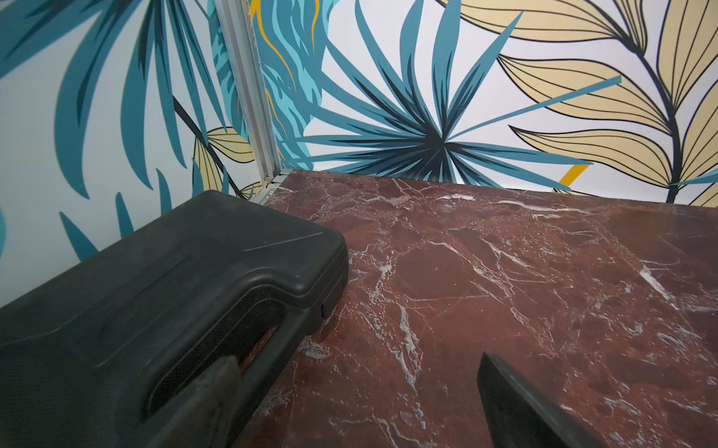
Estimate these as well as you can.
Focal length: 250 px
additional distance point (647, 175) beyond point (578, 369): 7.2 inches.
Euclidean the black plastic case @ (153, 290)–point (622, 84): 22.1 inches.
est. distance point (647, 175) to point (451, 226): 12.9 inches.
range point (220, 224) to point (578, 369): 12.8 inches.
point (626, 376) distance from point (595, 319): 1.9 inches.
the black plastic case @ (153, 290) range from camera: 7.2 inches.
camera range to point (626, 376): 7.7 inches.
